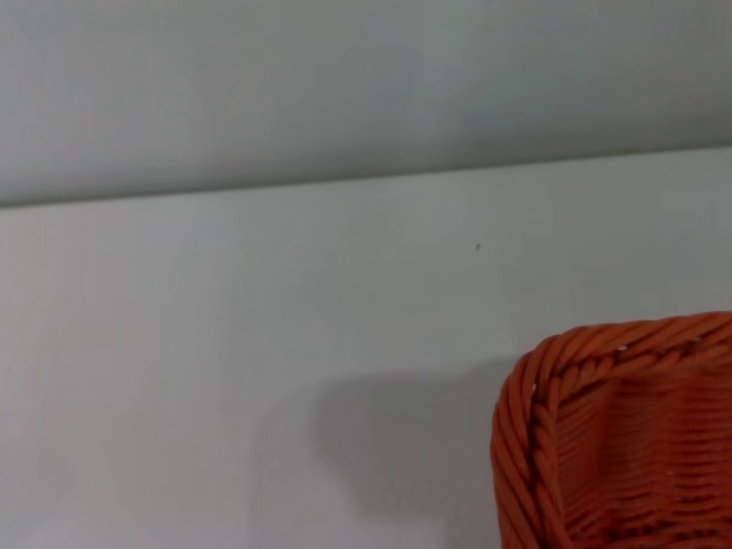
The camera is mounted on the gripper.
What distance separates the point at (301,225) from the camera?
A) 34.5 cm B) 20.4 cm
A) 34.5 cm
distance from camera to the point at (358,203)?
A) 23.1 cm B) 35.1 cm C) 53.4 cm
B) 35.1 cm
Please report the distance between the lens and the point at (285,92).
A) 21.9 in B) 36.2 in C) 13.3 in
C) 13.3 in
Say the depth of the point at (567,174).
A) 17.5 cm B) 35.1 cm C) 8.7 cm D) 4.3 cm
B) 35.1 cm
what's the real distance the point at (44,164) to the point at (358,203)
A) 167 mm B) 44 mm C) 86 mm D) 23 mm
A) 167 mm
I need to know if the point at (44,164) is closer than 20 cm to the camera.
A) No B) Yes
A) No
